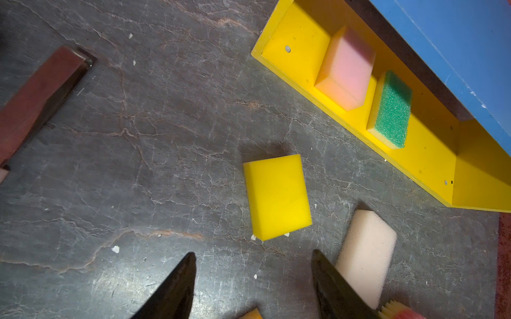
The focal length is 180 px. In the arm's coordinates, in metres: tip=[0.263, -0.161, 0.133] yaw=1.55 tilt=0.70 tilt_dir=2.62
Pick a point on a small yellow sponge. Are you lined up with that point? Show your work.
Small yellow sponge: pixel (274, 176)
Spot straight below the gripper: (210, 220)
Gap right in the image ≈ 0.067 m
Gap up in the image ≈ 0.047 m
Image right, in the arm's axes = (cos(yaw), sin(yaw)) = (cos(1.55), sin(1.55)) = (0.021, 1.000)
Image up, in the arm's axes = (-sin(yaw), cos(yaw)) = (-1.000, 0.021)
Move = gap right · image right + gap up · image up = 0.067 · (0.021, 1.000) + 0.047 · (-1.000, 0.021) = (-0.046, 0.068) m
New position = tip + move = (0.263, -0.161) + (-0.046, 0.068) = (0.217, -0.093) m
Length of the move = √((-0.046)² + 0.068²) = 0.082 m
Lined up (within 0.02 m)? 0.082 ≥ 0.02, so no
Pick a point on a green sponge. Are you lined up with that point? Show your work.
Green sponge: pixel (389, 116)
Spot straight below the gripper: (210, 220)
Gap right in the image ≈ 0.285 m
Gap up in the image ≈ 0.144 m
Image right, in the arm's axes = (cos(yaw), sin(yaw)) = (cos(1.55), sin(1.55)) = (0.021, 1.000)
Image up, in the arm's axes = (-sin(yaw), cos(yaw)) = (-1.000, 0.021)
Move = gap right · image right + gap up · image up = 0.285 · (0.021, 1.000) + 0.144 · (-1.000, 0.021) = (-0.138, 0.288) m
New position = tip + move = (0.263, -0.161) + (-0.138, 0.288) = (0.125, 0.127) m
Length of the move = √((-0.138)² + 0.288²) = 0.319 m
Lined up (within 0.02 m)? 0.319 ≥ 0.02, so no
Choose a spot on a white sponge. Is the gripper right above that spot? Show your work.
White sponge: pixel (362, 264)
Spot straight below the gripper: (210, 220)
Gap right in the image ≈ 0.208 m
Gap up in the image ≈ -0.066 m
Image right, in the arm's axes = (cos(yaw), sin(yaw)) = (cos(1.55), sin(1.55)) = (0.021, 1.000)
Image up, in the arm's axes = (-sin(yaw), cos(yaw)) = (-1.000, 0.021)
Move = gap right · image right + gap up · image up = 0.208 · (0.021, 1.000) + (-0.066) · (-1.000, 0.021) = (0.070, 0.207) m
New position = tip + move = (0.263, -0.161) + (0.070, 0.207) = (0.333, 0.046) m
Length of the move = √(0.070² + 0.207²) = 0.219 m
Lined up (within 0.02 m)? 0.219 ≥ 0.02, so no
